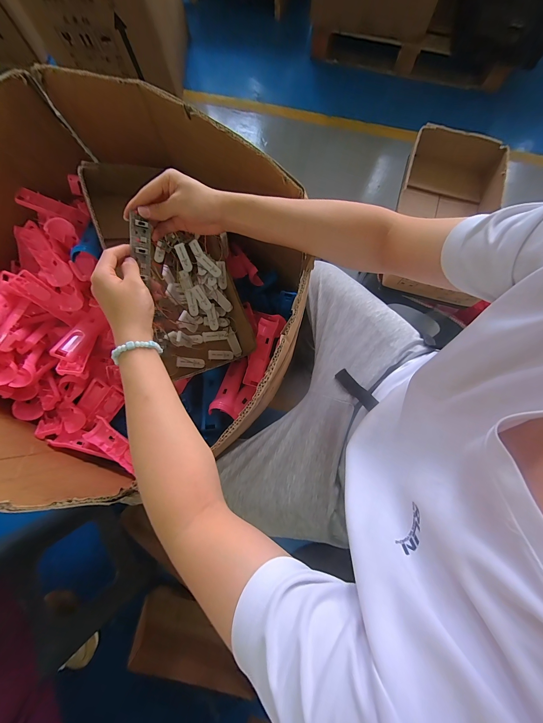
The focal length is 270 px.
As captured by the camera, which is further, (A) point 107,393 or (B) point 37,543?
(B) point 37,543

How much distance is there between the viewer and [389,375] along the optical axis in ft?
1.613

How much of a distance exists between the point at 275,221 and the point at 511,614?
0.414m

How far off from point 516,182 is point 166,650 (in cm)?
241.8

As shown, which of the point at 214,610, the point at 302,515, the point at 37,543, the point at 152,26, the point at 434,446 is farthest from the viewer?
the point at 152,26

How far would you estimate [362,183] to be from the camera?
4.385 feet

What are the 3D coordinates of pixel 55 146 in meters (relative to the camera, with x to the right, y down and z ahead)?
(-0.455, -0.454, 0.570)

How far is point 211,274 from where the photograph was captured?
0.584 m

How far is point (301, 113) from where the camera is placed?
1440 mm

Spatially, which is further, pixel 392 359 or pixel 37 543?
pixel 37 543

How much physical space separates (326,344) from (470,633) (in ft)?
1.558

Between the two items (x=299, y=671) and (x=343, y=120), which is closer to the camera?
(x=299, y=671)

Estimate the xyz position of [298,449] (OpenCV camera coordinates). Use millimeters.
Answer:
(51, 165, 507)

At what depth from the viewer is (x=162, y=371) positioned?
0.340 meters

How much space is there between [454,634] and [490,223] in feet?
1.018

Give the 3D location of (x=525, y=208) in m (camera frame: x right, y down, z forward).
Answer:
(0.227, -0.137, 0.242)

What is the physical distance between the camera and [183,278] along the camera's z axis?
0.591 metres

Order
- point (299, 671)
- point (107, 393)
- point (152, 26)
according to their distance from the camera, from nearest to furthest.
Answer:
point (299, 671) < point (107, 393) < point (152, 26)

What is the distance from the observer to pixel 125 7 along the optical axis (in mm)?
1219

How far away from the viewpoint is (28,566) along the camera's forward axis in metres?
0.678

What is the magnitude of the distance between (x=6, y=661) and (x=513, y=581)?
2.813ft

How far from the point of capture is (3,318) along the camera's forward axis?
1.686 feet

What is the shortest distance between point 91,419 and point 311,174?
141.6 cm
